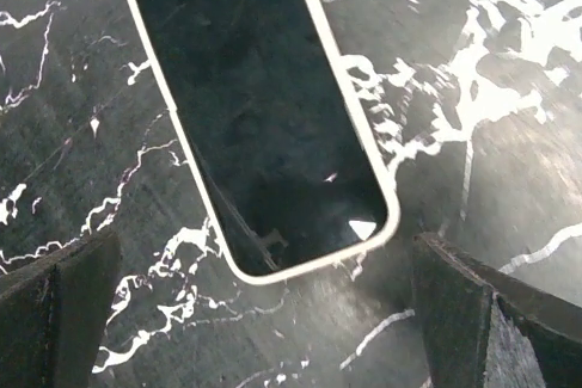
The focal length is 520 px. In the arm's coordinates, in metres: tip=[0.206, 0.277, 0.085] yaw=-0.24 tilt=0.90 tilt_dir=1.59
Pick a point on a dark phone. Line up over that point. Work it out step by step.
Dark phone: at (293, 186)
Where the gripper would land: (313, 225)
Offset right in the image ≈ -0.009 m
Offset up in the image ≈ 0.015 m
Image right, in the arm's axes = (cos(yaw), sin(yaw)) = (cos(-0.24), sin(-0.24)) = (0.971, -0.238)
Image up, in the arm's axes = (-sin(yaw), cos(yaw)) = (0.238, 0.971)
Move = offset right × image right + offset up × image up = -0.009 × (0.971, -0.238) + 0.015 × (0.238, 0.971) = (-0.005, 0.017) m
Target = tip + move = (0.206, 0.277) + (-0.005, 0.017) = (0.201, 0.294) m
Length of the move = √((-0.005)² + 0.017²) = 0.018 m
Lined up to begin with (within 0.02 m)? 0.018 < 0.02, so yes
